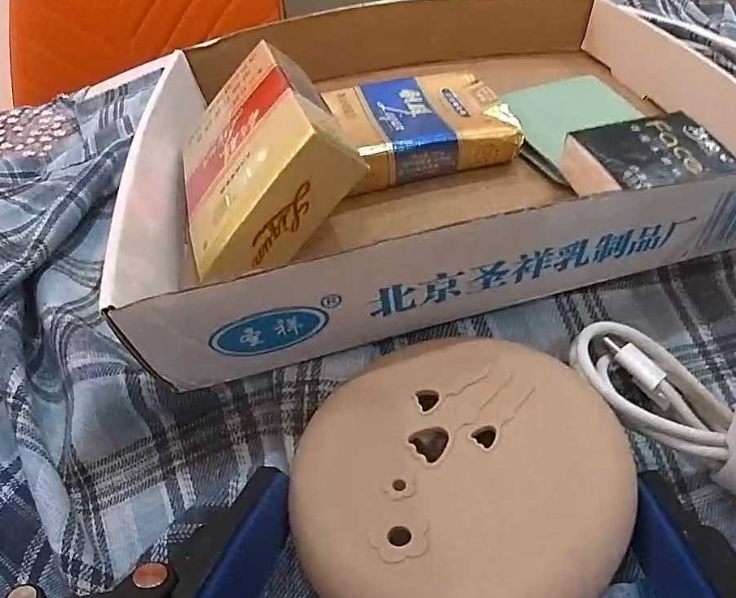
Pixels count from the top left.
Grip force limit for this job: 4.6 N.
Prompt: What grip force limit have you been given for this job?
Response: 4.6 N

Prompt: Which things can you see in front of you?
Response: open carton, small gold packs, black pack, green card-like item, round beige object, white cable, plaid cloth

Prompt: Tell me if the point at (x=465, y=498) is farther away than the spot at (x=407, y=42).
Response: no

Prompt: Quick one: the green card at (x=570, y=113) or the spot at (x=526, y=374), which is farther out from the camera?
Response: the green card at (x=570, y=113)

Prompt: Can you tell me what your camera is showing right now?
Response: A shallow open carton holding several small packs sits on plaid cloth, with a round beige object with flower-shaped cutouts in front of it and a coiled white cable to the right.

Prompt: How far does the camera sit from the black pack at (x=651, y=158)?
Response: around 5.7 inches

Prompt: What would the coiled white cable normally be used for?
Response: charging or connecting devices

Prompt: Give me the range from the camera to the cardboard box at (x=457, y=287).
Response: around 5.1 inches

